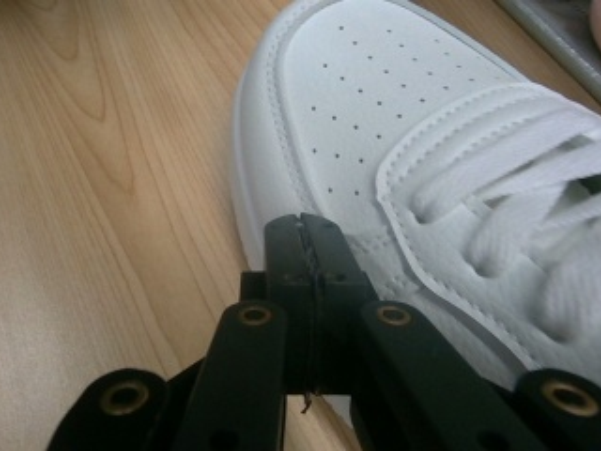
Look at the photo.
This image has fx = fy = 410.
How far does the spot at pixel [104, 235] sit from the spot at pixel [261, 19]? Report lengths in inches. About 5.0 in.
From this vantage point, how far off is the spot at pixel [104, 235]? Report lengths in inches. About 6.1 in.
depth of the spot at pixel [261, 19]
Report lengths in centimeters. About 19.9 cm.
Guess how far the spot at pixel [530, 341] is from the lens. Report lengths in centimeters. About 9.1 cm.
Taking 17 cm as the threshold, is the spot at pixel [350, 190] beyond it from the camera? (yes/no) No.
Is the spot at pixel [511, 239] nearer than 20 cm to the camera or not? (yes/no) Yes.
